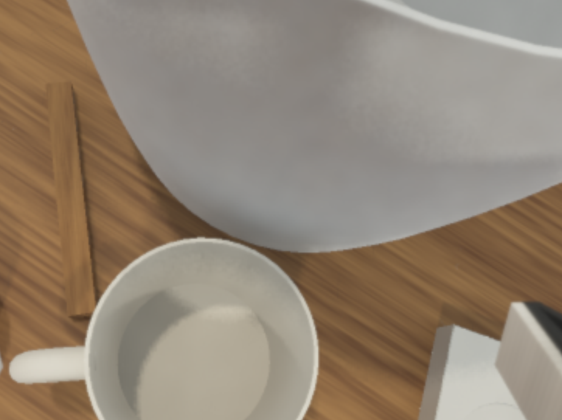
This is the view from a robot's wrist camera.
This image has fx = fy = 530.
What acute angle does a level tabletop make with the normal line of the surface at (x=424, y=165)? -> 2°
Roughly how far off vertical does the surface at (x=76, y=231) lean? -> 90°
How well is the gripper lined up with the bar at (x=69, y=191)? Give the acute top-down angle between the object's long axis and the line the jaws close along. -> 79°
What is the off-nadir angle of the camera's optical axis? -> 21°
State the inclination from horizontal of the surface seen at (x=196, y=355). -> 0°
